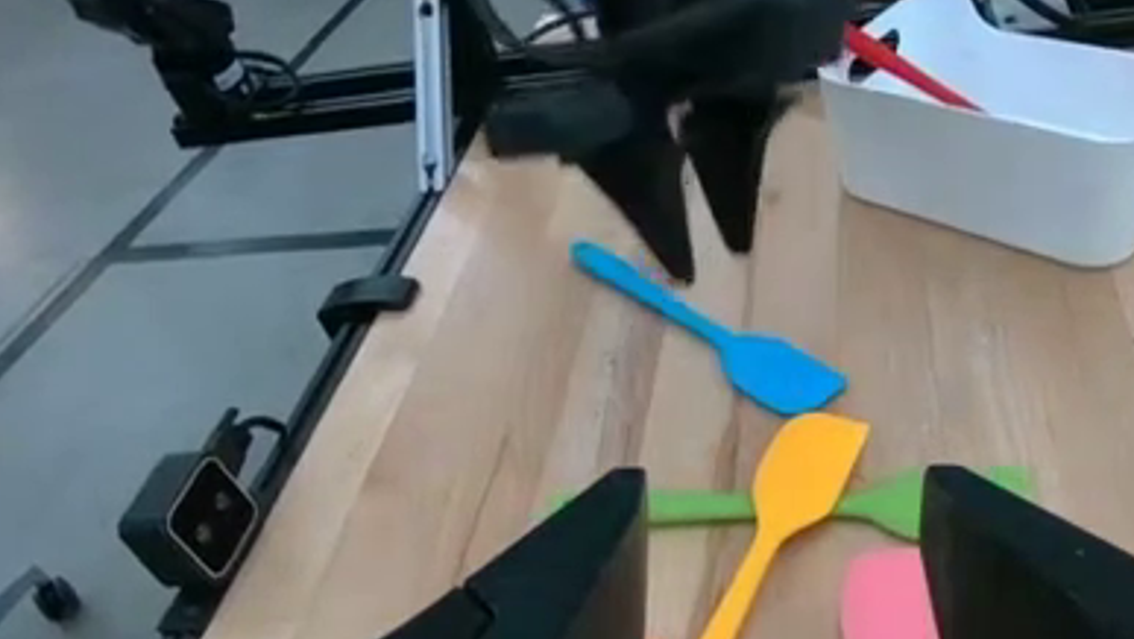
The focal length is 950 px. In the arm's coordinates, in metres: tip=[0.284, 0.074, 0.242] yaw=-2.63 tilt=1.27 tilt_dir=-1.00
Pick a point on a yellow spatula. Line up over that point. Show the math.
Yellow spatula: at (807, 467)
Where the gripper would land: below the image
Error right in the image ≈ -0.006 m
Error up in the image ≈ 0.224 m
Image right, in the arm's axes = (cos(yaw), sin(yaw)) = (cos(-2.63), sin(-2.63)) = (-0.872, -0.490)
Image up, in the arm's axes = (-sin(yaw), cos(yaw)) = (0.490, -0.872)
Move = error right × image right + error up × image up = -0.006 × (-0.872, -0.490) + 0.224 × (0.490, -0.872) = (0.115, -0.192) m
New position = tip + move = (0.284, 0.074) + (0.115, -0.192) = (0.399, -0.118) m
Distance to move = √(0.115² + (-0.192)²) = 0.224 m
Already lined up (within 0.02 m)? 0.224 ≥ 0.02, so no
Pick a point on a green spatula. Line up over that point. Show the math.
Green spatula: at (883, 502)
Where the gripper would land: below the image
Error right in the image ≈ 0.024 m
Error up in the image ≈ 0.206 m
Image right, in the arm's axes = (cos(yaw), sin(yaw)) = (cos(-2.63), sin(-2.63)) = (-0.872, -0.490)
Image up, in the arm's axes = (-sin(yaw), cos(yaw)) = (0.490, -0.872)
Move = error right × image right + error up × image up = 0.024 × (-0.872, -0.490) + 0.206 × (0.490, -0.872) = (0.080, -0.191) m
New position = tip + move = (0.284, 0.074) + (0.080, -0.191) = (0.364, -0.117) m
Distance to move = √(0.080² + (-0.191)²) = 0.207 m
Already lined up (within 0.02 m)? 0.207 ≥ 0.02, so no
